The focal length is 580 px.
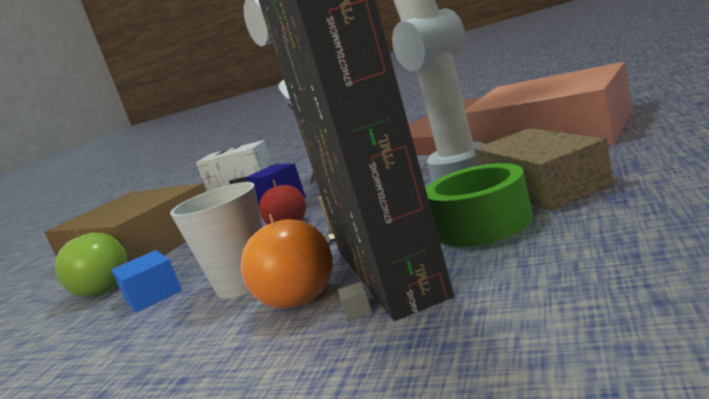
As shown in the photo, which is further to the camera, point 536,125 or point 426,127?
point 426,127

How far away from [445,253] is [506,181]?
0.088m

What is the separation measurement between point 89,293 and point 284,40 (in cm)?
42.3

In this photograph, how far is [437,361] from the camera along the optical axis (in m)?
0.384

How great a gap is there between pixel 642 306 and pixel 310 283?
0.257 meters

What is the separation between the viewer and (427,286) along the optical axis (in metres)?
0.451

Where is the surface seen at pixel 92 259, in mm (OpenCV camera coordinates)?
(-315, 72, 692)

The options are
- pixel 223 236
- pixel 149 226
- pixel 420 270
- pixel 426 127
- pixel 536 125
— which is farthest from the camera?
pixel 426 127

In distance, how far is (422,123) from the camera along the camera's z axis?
3.361 feet

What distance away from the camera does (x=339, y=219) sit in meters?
0.539

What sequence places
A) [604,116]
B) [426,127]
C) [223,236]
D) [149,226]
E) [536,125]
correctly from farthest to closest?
[426,127], [149,226], [536,125], [604,116], [223,236]

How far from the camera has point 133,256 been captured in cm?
78.0

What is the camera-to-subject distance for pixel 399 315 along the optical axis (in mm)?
450

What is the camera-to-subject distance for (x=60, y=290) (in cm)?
80.3

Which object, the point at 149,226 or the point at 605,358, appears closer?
the point at 605,358

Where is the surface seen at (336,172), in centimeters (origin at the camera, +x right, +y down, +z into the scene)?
(-1.4, -2.2, 46.4)

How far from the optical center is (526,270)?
1.536 feet

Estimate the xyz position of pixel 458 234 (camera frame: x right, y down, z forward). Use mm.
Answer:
(98, 33, 546)

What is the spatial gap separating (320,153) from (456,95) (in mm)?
277

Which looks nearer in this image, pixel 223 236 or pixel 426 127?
pixel 223 236

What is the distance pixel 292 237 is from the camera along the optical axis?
499mm

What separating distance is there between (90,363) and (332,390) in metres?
0.280

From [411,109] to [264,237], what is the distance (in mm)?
966
